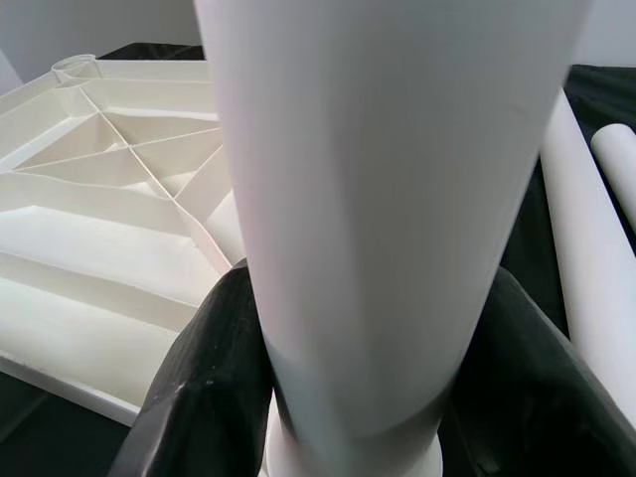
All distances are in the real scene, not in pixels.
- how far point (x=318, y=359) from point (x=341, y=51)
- 4.0 cm
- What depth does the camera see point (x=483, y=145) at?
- 5.0 cm
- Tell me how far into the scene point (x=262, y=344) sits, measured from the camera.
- 6.4 cm
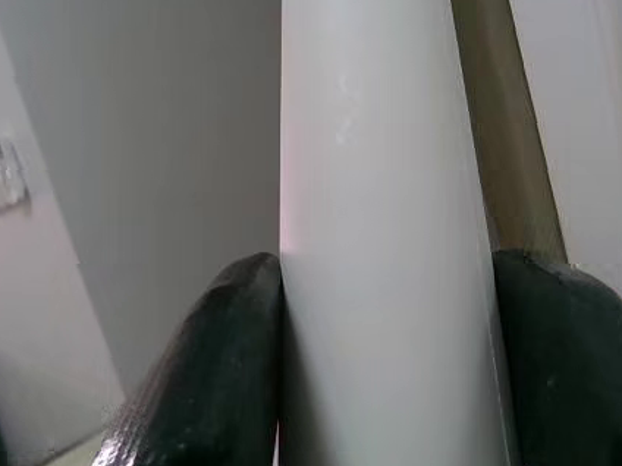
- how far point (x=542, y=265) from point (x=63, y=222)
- 91.8 cm
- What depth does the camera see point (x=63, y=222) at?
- 90.5 cm
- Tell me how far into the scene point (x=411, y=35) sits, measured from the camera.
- 9.0 cm
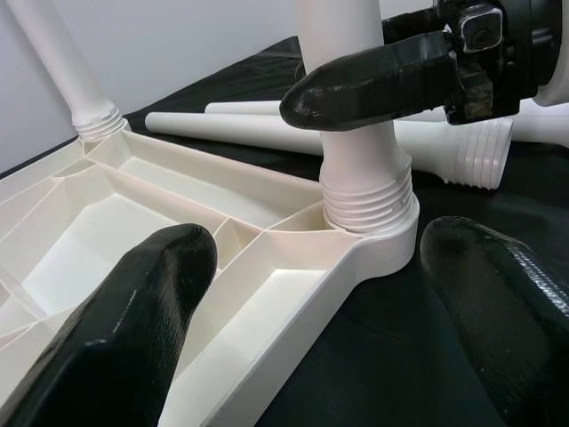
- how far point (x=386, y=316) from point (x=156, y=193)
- 18.8 cm
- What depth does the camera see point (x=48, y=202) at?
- 28.8 cm
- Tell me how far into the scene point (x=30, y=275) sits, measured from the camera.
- 25.6 cm
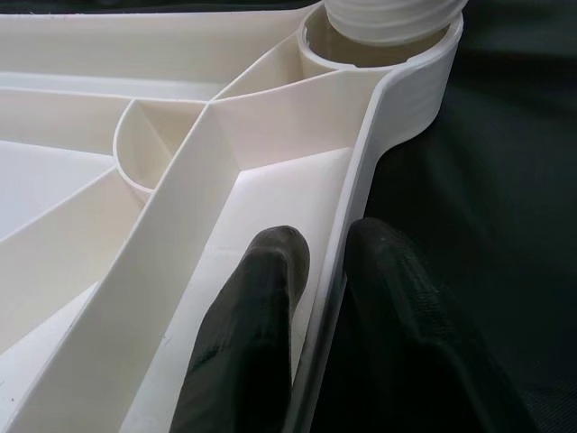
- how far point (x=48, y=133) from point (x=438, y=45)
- 20.1 cm
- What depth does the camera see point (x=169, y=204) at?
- 12.5 cm
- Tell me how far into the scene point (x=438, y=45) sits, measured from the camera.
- 12.3 cm
